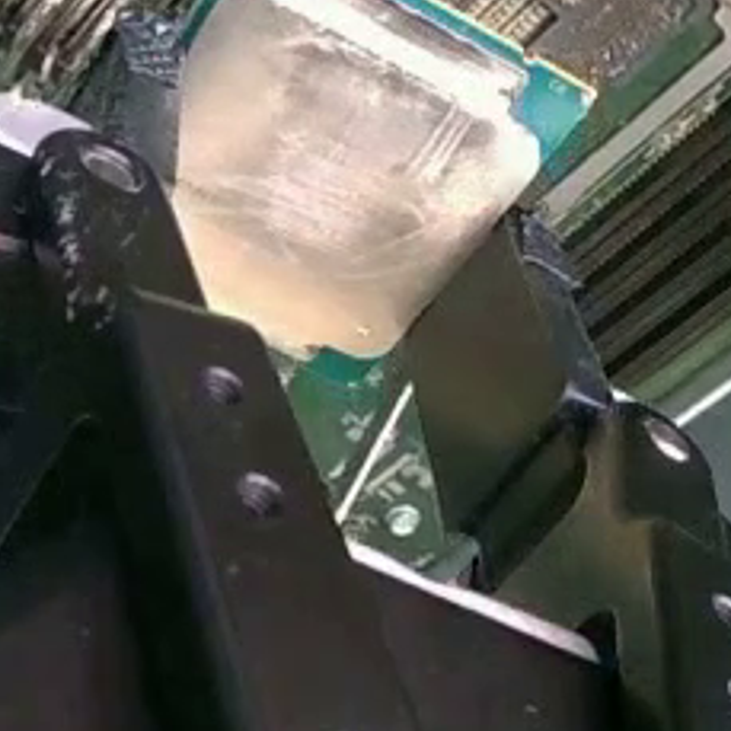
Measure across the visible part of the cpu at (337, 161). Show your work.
Physical size: about 4.1 cm
Opposite edges: (176, 68), (477, 242)
Size in the image = sqrt((477 - 176)^2 + (242 - 68)^2) = 348 px
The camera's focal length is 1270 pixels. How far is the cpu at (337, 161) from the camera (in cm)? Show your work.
Depth = focal length * physical size / size in the image = 1270 * 4.1 / 348 = 15.0 cm
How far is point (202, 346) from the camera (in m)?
0.090
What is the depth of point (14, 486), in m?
0.098
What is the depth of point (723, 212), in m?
0.244
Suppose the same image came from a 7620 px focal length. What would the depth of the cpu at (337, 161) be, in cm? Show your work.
Depth = focal length * physical size / size in the image = 7620 * 4.1 / 348 = 89.8 cm
